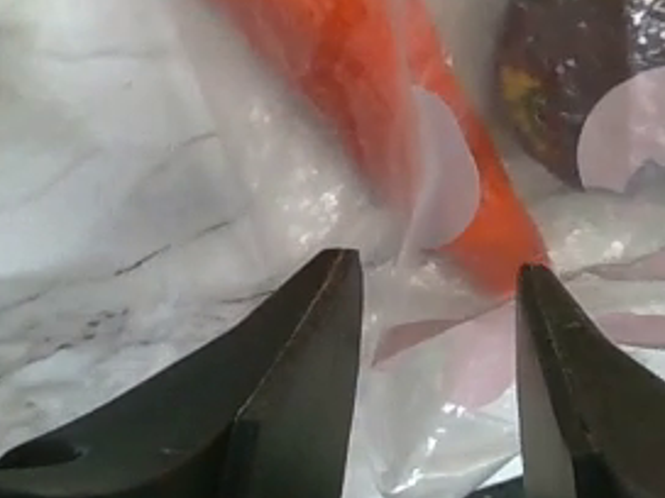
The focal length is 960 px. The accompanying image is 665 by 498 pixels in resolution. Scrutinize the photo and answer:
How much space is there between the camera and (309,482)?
0.345 ft

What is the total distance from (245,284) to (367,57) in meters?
0.070

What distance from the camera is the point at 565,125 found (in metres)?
0.192

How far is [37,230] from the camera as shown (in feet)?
0.675

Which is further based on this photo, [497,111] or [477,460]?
[477,460]

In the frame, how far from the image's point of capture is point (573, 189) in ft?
0.661

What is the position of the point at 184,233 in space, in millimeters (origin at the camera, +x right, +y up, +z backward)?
(-31, 4, -216)

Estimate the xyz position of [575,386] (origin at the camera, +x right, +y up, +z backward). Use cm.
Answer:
(2.4, -1.3, -9.2)

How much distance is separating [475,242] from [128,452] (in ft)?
0.368

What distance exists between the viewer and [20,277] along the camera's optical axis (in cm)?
20.6

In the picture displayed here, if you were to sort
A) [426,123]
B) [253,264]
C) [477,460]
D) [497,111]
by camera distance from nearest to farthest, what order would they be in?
[426,123] < [497,111] < [253,264] < [477,460]

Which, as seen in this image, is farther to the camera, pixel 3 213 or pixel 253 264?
pixel 253 264

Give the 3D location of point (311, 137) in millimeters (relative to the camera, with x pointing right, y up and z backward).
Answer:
(-4, 25, -216)

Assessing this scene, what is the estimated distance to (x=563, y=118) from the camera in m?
0.192

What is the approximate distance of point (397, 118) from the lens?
0.175 meters

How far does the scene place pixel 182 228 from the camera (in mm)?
216

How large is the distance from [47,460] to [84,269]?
5.42 inches

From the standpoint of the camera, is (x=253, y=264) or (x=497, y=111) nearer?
(x=497, y=111)

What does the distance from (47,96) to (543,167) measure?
0.103m

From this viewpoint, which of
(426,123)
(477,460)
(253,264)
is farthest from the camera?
(477,460)

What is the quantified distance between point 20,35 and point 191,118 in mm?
37

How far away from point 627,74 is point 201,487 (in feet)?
0.470

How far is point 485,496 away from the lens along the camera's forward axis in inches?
10.25
